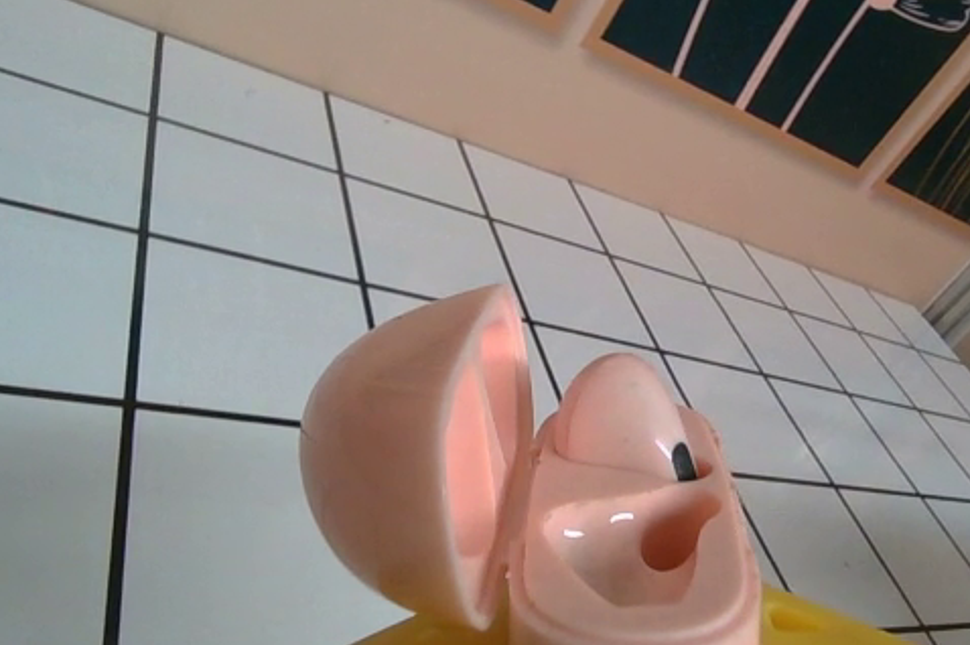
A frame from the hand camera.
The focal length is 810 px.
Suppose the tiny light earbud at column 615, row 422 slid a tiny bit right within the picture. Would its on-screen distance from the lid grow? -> yes
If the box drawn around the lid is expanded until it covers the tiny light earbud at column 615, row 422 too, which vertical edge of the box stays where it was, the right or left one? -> left
